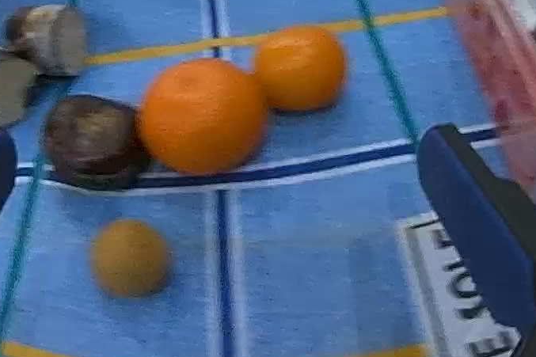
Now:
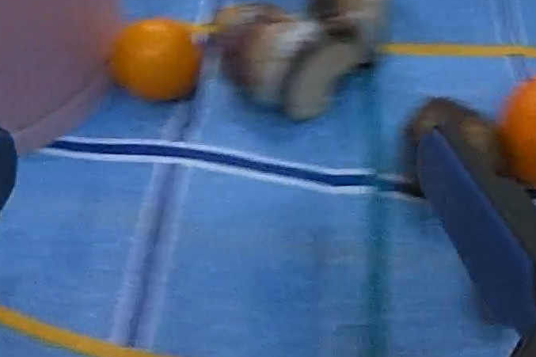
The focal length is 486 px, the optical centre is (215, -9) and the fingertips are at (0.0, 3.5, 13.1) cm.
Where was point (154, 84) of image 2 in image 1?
out of view
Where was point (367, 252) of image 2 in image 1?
[15, 230]
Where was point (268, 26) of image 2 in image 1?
out of view
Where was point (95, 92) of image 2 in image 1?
out of view
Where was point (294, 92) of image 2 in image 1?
out of view
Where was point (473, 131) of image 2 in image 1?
[94, 120]
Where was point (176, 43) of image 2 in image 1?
out of view
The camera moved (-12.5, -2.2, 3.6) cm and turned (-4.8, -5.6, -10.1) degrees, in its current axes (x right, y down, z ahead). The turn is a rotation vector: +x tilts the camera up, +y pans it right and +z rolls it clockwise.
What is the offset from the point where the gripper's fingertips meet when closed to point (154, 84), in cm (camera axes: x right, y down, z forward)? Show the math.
Match in image 1: out of view, so can't triangulate
Depth: about 19.2 cm
Right of the camera = (x - centre x) * depth / focal length = (154 - 215) * 19.2 / 486 = -2.4 cm
Down from the camera = (y - centre y) * depth / focal length = (84 - (-9)) * 19.2 / 486 = 3.7 cm
Offset = (right, down, depth) - fingertips = (-2.4, 3.7, 19.2) - (0.0, 3.5, 13.1) = (-2.4, 0.2, 6.1) cm
Would the fingertips close on that exact spot? no
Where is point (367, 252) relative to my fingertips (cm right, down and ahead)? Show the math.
Match in image 1: (15, 230)
Lens distortion: too large to triangulate
Depth: about 13.8 cm
Right of the camera: about 5.0 cm
Down from the camera: about 8.6 cm
Offset = (right, down, depth) - fingertips = (5.0, 8.6, 13.8) - (0.0, 3.5, 13.1) = (5.0, 5.1, 0.7) cm
Would the fingertips close on that exact spot? no
